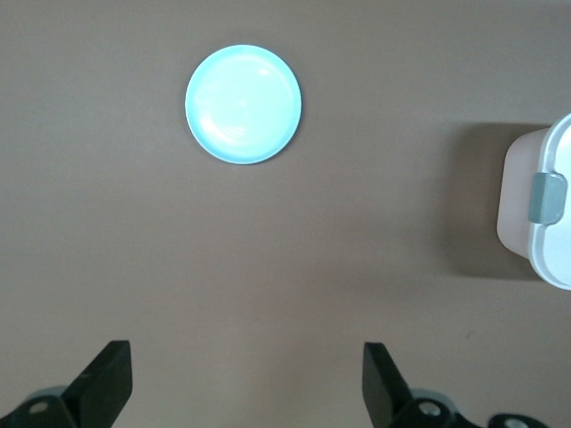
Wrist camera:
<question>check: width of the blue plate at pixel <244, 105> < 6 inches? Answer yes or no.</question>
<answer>No</answer>
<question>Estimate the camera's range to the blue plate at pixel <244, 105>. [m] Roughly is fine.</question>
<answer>0.64 meters</answer>
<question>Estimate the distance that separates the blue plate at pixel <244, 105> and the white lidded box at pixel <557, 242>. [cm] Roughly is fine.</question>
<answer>48 centimeters</answer>
